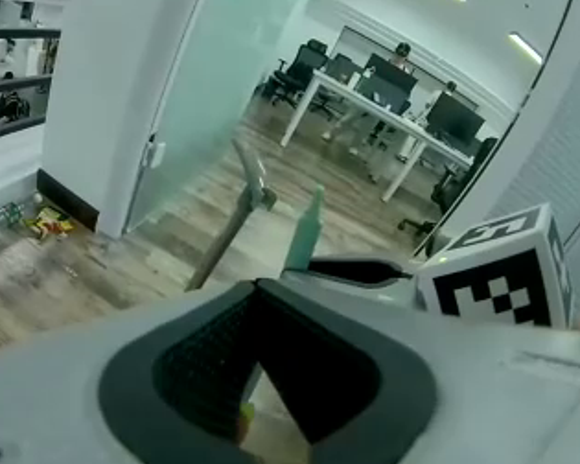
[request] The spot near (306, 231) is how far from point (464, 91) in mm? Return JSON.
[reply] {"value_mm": 5600}
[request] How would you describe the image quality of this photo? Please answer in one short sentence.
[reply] The image is somewhat soft and low in detail, with a slight greenish tint.
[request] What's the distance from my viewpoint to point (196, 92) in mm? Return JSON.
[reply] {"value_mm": 785}
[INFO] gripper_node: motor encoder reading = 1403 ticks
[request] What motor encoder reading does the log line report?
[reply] 1403 ticks
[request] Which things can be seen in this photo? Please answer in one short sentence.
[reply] The photo shows dark gripper jaws, a hammer-like tool, a pale green pointed object, a cube with marker patterns, a frosted glass panel, desks, monitors and office chairs.
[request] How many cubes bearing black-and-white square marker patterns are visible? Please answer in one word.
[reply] One
